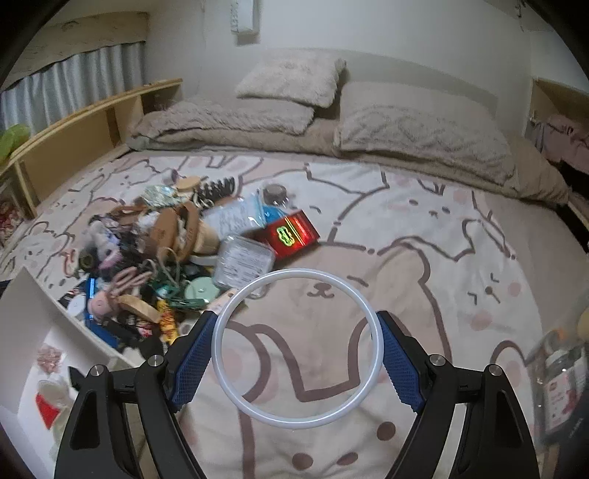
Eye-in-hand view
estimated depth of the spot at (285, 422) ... 7.4 cm.
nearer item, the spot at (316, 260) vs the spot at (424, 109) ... The spot at (316, 260).
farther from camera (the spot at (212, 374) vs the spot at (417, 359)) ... The spot at (212, 374).
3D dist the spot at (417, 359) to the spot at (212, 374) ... 21.2 cm.
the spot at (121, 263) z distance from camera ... 26.8 cm.
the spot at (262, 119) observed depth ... 67.6 cm.
